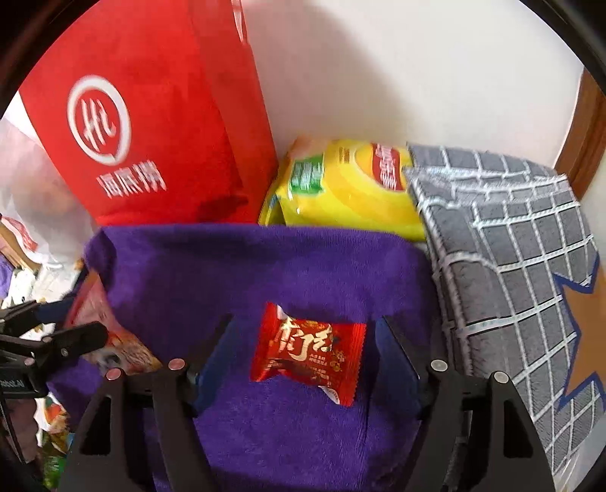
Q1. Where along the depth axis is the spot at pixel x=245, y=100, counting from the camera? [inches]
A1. 5.7

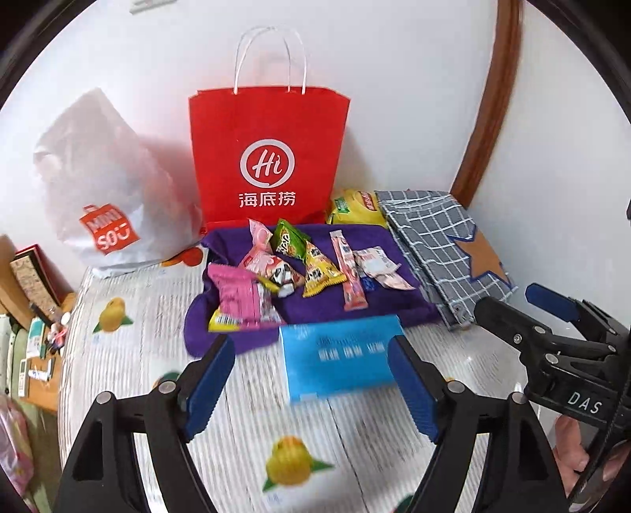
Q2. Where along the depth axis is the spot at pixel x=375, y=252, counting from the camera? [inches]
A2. 15.1

